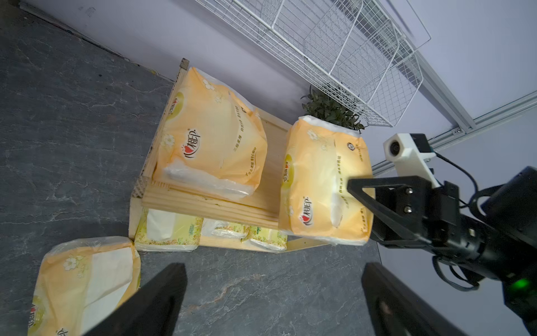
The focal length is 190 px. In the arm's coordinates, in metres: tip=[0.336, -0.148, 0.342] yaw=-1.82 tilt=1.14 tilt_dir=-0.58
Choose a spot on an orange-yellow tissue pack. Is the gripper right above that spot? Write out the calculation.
Orange-yellow tissue pack: at (327, 155)
Going straight down, the gripper lands at: (162, 286)
Gap right in the picture ≈ 0.097 m
Gap up in the picture ≈ 0.118 m
Picture right, in the arm's axes = (cos(yaw), sin(yaw)) = (cos(-1.82), sin(-1.82)) = (-0.247, -0.969)
Picture up, in the arm's axes = (-sin(yaw), cos(yaw)) = (0.969, -0.247)
Move = gap right × picture right + gap up × picture up = 0.097 × (-0.247, -0.969) + 0.118 × (0.969, -0.247) = (0.090, -0.123) m
Target = tip + move = (0.336, -0.148) + (0.090, -0.123) = (0.426, -0.271) m
Length of the move = √(0.090² + (-0.123)²) = 0.152 m
Lined up (within 0.02 m)? 0.152 ≥ 0.02, so no
